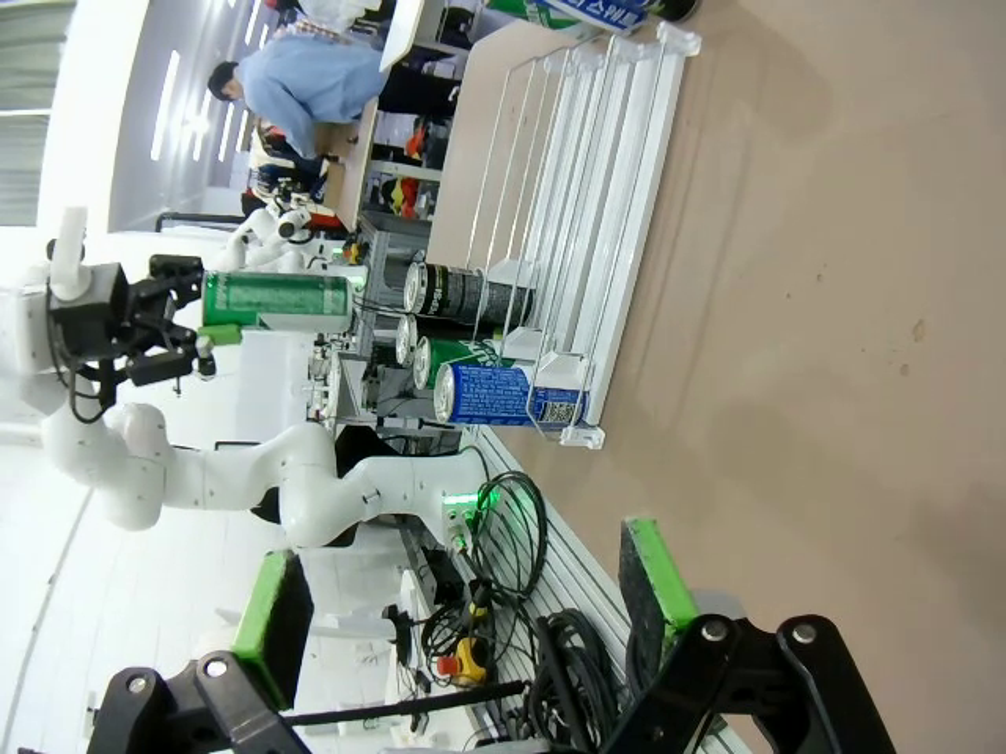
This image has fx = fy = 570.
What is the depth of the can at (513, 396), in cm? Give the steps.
Real span ≈ 13.9 cm
Endpoints: (434, 391), (586, 401)
Span in the image = √((586 - 434)² + (401 - 391)²) = 152 px
Depth = focal length · real span / span in the image = 570 · 13.9 / 152 = 52.1 cm
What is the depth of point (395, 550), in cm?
384.1
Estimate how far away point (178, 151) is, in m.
4.53
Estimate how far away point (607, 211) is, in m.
0.52
